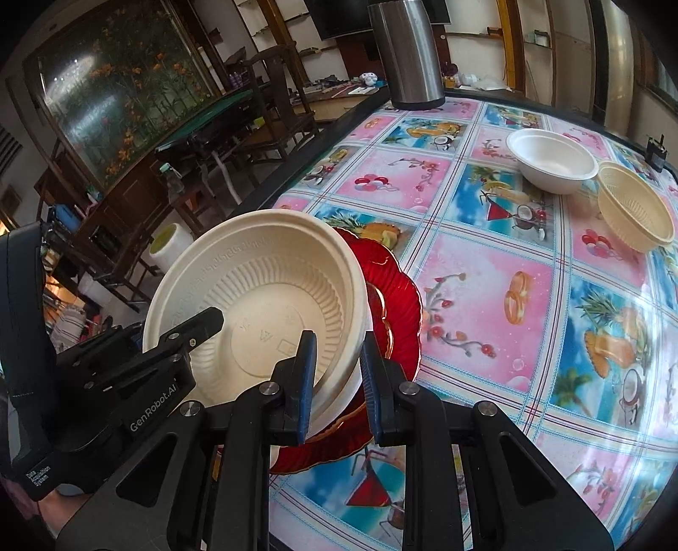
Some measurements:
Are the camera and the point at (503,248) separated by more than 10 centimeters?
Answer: Yes.
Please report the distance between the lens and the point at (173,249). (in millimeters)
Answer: Roughly 1240 millimeters.
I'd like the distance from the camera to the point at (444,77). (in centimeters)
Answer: Somewhere near 145.7 centimeters.
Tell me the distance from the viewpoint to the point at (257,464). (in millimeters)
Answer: 49 millimeters.
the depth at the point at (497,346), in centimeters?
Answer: It's 17.1 centimeters away.
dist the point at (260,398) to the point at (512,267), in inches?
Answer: Just about 9.1 inches.
